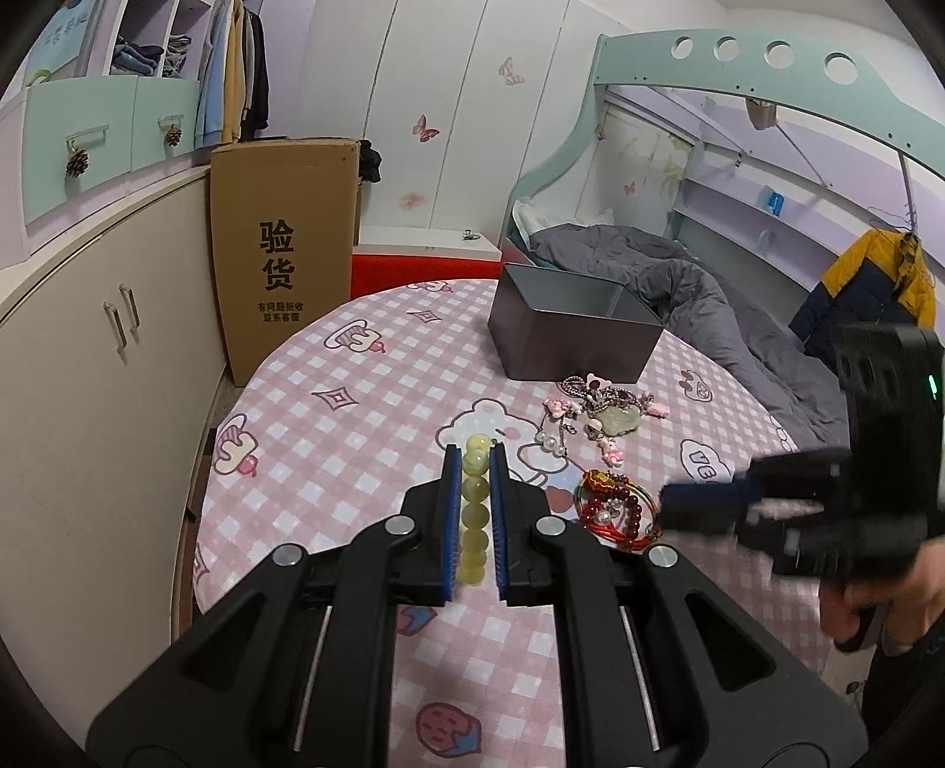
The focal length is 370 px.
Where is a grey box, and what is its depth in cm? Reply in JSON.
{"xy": [556, 326], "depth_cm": 28.0}
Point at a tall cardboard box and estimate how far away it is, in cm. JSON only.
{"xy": [283, 201], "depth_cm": 83.4}
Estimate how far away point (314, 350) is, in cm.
28.3
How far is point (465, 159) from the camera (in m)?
1.553
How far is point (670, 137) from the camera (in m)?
1.674
